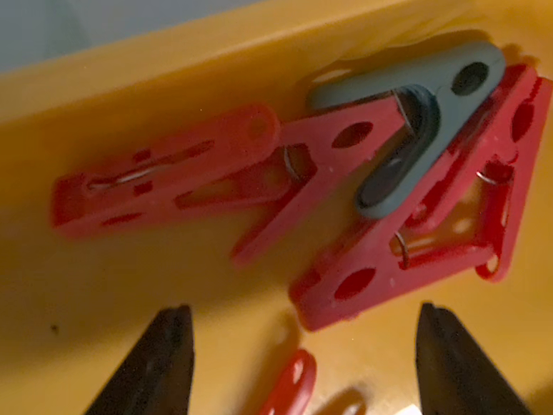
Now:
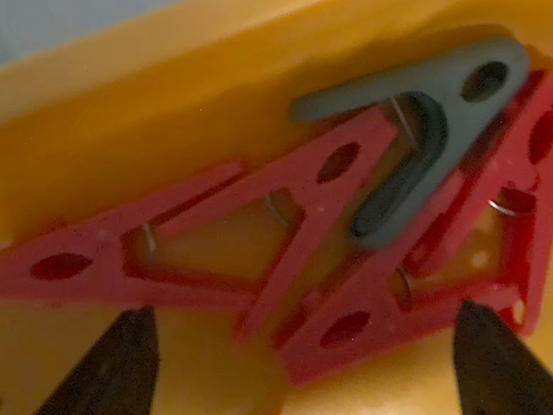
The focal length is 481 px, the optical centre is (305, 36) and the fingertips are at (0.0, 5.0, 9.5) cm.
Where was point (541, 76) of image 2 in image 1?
[522, 70]
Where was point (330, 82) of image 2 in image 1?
[345, 72]
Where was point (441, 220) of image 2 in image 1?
[441, 190]
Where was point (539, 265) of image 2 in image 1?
[512, 227]
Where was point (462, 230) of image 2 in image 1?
[453, 198]
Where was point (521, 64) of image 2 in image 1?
[499, 64]
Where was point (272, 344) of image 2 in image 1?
[293, 293]
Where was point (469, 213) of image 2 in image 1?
[463, 185]
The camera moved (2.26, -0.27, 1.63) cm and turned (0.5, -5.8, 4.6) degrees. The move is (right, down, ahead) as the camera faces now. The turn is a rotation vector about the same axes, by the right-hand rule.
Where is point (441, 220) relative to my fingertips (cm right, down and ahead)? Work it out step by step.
Same point in image 1: (441, 190)
Lens distortion: small
With the camera's turn undone = (441, 190) rotated by (-0.5, 5.8, -4.6) degrees = (509, 186)
Shift in x = 509 - 441 = 68 px
Pixels from centre = 509 - 305 = 204 px
Depth = (focal length * move right - pixels from centre * move ahead) / shift = (481 * 2.26 - 204 * 1.63) / 68 = (1087.06 - 332.52) / 68 = 754.54 / 68 = 11.1 cm
Right of the camera: about 3.2 cm
Down from the camera: about 4.0 cm
Offset = (right, down, depth) - fingertips = (3.2, 4.0, 11.1) - (0.0, 5.0, 9.5) = (3.2, -1.0, 1.6) cm
If I closed now, would that point be between the fingertips? no
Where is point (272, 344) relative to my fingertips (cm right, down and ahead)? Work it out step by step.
Same point in image 1: (293, 293)
Lens distortion: small
With the camera's turn undone = (293, 293) rotated by (-0.5, 5.8, -4.6) degrees = (363, 298)
Shift in x = 363 - 272 = 91 px
Pixels from centre = 363 - 305 = 58 px
Depth = (focal length * move right - pixels from centre * move ahead) / shift = (481 * 2.26 - 58 * 1.63) / 91 = (1087.06 - 94.54) / 91 = 992.52 / 91 = 10.9 cm
Right of the camera: about -0.7 cm
Down from the camera: about 6.5 cm
Offset = (right, down, depth) - fingertips = (-0.7, 6.5, 10.9) - (0.0, 5.0, 9.5) = (-0.7, 1.5, 1.4) cm
If I closed now, would that point be between the fingertips? no
